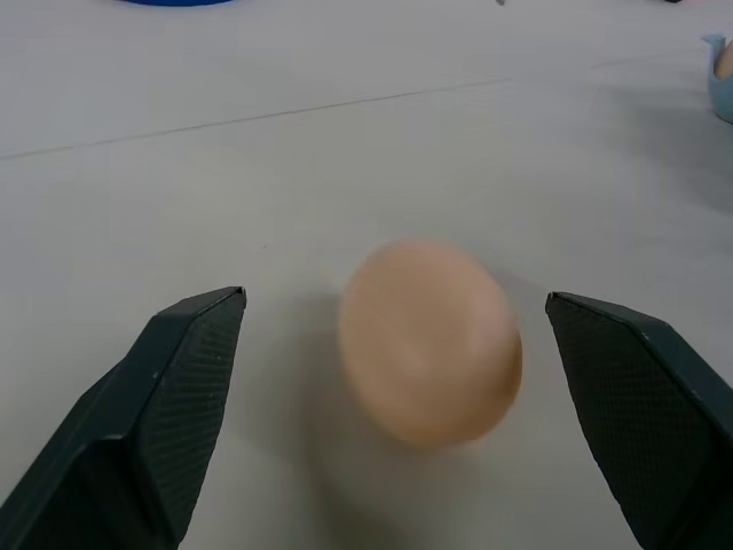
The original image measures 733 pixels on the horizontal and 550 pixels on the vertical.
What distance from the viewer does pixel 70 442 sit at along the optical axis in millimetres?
55

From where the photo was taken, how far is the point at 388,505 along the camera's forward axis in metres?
0.096

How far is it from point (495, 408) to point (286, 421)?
47 mm

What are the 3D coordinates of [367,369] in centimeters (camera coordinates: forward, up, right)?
(9.7, -2.0, 0.0)

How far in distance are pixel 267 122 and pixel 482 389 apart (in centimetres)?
16.8

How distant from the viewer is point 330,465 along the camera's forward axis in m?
0.101

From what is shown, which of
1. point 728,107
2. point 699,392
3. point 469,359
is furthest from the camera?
point 728,107

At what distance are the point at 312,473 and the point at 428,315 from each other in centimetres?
4.4

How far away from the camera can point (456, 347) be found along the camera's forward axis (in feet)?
0.294

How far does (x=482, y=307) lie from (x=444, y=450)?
0.115 feet

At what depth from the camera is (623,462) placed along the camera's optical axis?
7.3cm

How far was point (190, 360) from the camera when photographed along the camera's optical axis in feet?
0.231

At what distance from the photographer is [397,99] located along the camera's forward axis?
23.5 centimetres

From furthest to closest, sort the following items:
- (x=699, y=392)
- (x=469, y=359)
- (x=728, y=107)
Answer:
(x=728, y=107) → (x=469, y=359) → (x=699, y=392)

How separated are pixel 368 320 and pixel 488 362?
27 mm

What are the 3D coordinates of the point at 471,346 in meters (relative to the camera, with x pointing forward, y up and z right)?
(0.090, -0.014, 0.021)

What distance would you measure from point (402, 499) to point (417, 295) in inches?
1.74

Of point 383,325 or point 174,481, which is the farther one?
point 383,325

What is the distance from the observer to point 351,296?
10.6 cm

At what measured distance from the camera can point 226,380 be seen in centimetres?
8.7

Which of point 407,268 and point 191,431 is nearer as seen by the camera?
point 191,431

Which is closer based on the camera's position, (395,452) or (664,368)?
(664,368)

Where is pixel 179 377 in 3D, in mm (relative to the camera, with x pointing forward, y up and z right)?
(66, -15, -27)
